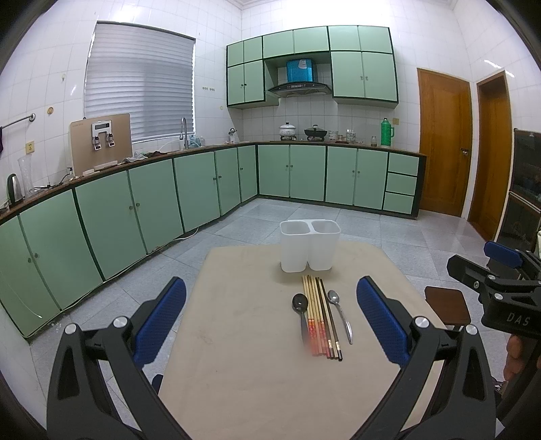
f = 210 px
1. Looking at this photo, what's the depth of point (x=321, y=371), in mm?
roughly 273 millimetres
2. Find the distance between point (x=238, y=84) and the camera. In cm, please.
roughly 248.2 centimetres
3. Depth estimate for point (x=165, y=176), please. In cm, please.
roughly 147.8 centimetres
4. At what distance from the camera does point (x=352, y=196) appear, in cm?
roughly 232.8 centimetres
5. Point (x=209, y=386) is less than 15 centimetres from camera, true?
no
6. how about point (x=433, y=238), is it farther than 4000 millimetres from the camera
no
